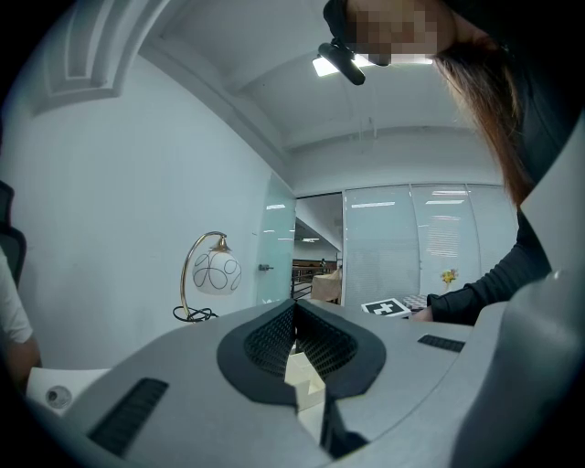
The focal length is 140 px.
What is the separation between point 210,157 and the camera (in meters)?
1.086

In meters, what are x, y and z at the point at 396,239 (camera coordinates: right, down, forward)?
(1.432, 0.069, 1.662)

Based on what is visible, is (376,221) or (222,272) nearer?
(222,272)

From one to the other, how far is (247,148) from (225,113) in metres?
0.597

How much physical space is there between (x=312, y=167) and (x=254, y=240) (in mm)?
1877

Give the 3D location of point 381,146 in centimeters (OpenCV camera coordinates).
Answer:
(157.3, -156.1, 197.0)

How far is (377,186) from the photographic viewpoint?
1.922 meters

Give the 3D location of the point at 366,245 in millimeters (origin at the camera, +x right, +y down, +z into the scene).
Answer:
(1054, 163, 1836)

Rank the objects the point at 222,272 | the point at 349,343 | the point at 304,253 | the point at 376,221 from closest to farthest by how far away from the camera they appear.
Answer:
the point at 349,343, the point at 222,272, the point at 376,221, the point at 304,253

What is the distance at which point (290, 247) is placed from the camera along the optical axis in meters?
2.297

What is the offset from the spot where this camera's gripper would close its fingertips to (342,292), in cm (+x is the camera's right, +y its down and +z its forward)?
(69.4, 79.3, 172.1)

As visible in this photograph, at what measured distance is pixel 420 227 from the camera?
152.3cm

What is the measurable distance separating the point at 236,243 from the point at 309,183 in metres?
1.798

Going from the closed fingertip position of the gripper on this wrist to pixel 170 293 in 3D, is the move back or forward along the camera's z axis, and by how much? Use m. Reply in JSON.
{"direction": "forward", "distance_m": 0.643}

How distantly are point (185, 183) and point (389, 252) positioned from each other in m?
2.409

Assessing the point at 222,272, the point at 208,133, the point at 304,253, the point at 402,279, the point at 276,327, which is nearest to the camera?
the point at 276,327

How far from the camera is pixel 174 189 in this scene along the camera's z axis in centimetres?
81.9

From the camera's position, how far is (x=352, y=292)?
1.772m

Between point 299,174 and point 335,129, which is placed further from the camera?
point 299,174

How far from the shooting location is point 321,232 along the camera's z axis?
3558mm

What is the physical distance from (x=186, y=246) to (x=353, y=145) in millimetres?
2955

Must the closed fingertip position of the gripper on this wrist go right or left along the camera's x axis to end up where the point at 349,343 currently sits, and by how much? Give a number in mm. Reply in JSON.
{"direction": "right", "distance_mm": 22}

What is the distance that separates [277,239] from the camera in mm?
1997

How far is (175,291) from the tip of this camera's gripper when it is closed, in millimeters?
1166

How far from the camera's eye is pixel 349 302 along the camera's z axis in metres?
1.755

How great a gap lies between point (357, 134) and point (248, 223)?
248.5 centimetres
